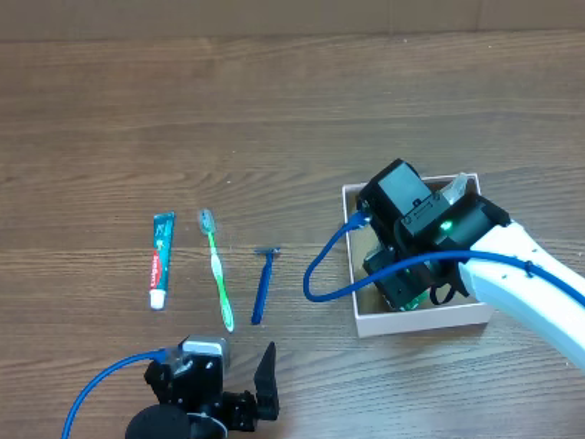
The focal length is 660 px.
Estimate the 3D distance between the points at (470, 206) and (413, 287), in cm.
18.2
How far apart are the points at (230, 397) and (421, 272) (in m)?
0.257
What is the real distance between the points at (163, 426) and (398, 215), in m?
0.294
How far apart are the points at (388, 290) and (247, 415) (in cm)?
20.5
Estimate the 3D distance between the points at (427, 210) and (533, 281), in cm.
15.2
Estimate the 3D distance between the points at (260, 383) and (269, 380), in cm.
1.2
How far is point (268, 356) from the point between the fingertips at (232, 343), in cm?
6.4
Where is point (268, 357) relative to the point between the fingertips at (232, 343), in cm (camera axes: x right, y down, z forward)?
5.1, 1.1, -4.1
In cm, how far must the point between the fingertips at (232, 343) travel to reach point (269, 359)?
6.7
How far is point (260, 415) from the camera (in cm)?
74.6
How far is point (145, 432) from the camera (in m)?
0.590
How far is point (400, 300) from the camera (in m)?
0.740
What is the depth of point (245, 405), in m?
0.698
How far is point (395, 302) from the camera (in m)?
0.738
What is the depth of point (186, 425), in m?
0.596
